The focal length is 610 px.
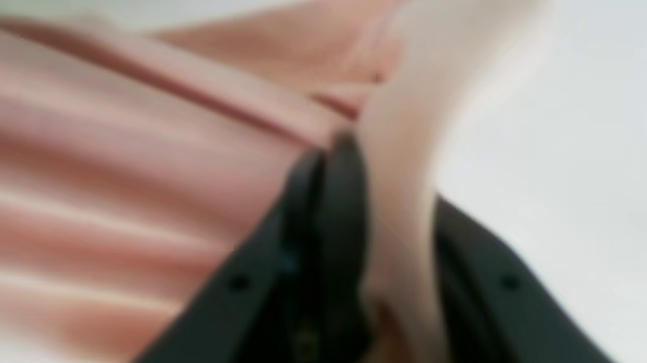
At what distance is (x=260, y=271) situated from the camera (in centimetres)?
8.8

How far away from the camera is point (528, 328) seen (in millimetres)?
73

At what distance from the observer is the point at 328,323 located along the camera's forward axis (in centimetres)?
9.4

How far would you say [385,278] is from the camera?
0.310 feet

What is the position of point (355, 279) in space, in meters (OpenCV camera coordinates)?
(0.005, 0.015, 0.094)

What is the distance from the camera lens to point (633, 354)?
659 millimetres

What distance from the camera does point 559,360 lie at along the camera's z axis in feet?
0.218

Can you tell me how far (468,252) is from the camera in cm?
9.1

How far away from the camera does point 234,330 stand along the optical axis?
75 mm

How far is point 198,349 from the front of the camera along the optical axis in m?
0.073
